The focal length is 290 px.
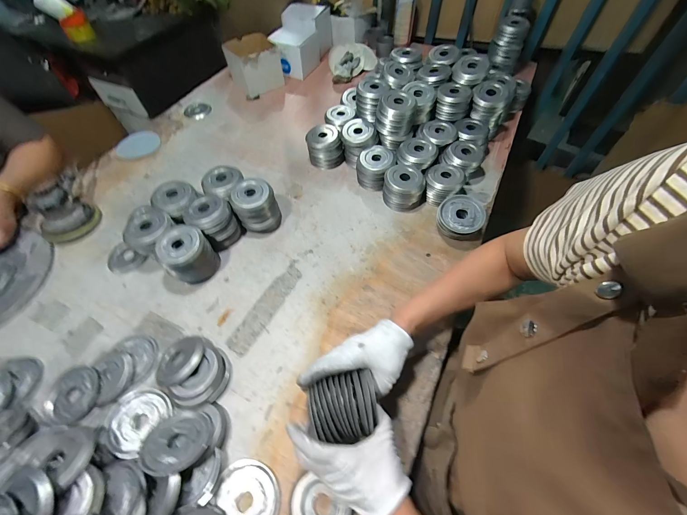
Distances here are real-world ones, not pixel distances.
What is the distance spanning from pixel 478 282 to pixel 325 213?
365 mm

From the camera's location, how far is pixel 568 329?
217 millimetres

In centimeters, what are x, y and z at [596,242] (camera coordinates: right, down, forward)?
(20.0, -1.2, 22.8)

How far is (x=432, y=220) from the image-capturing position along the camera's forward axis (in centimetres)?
64.7

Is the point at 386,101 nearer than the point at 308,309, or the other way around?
the point at 308,309

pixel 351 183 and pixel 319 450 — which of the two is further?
pixel 351 183

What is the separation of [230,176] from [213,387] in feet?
1.418

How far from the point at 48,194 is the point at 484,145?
100.0cm

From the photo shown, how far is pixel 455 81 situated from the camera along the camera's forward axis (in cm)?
76.0

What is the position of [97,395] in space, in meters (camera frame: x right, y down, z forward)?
(-0.393, 0.220, 0.461)

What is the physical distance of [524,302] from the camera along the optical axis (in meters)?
0.280

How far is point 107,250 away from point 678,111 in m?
1.899

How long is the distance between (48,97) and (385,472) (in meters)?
2.416

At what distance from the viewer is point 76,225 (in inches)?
25.56

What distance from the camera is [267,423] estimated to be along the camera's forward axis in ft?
1.415

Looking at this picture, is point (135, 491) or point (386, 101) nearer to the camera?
point (135, 491)

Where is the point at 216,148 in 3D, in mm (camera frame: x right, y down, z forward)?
(-367, -316, 837)

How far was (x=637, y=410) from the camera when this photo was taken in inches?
6.29

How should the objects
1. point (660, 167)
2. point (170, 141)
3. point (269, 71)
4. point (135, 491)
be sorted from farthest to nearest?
point (269, 71)
point (170, 141)
point (135, 491)
point (660, 167)

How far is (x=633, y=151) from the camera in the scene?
47.08 inches

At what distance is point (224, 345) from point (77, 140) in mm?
1915

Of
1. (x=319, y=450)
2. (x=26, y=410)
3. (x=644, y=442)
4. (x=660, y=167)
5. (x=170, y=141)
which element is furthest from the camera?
(x=170, y=141)

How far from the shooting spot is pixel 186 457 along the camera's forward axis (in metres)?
0.375
